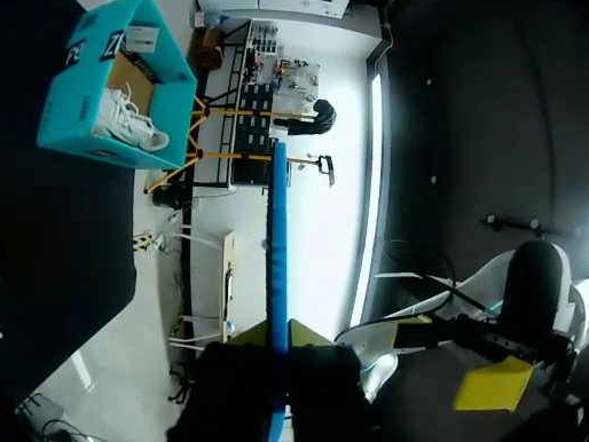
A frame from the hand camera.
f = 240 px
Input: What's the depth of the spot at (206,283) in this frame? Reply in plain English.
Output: The distance between the lens and the spot at (206,283) is 10.5 feet.
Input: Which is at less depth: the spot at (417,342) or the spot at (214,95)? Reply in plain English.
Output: Weighing the spot at (417,342) against the spot at (214,95) for camera distance, the nearer is the spot at (417,342).
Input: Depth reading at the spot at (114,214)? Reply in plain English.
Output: The estimated depth of the spot at (114,214) from the camera is 1.6 feet.
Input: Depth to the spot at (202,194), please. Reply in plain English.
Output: The estimated depth of the spot at (202,194) from the camera is 9.9 feet.
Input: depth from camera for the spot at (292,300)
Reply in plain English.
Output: The picture puts the spot at (292,300) at a depth of 10.8 feet.
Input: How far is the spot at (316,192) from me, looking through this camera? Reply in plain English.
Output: The spot at (316,192) appears at a camera distance of 10.4 feet.
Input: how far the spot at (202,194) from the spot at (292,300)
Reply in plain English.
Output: Between the spot at (202,194) and the spot at (292,300), the distance is 6.3 feet.
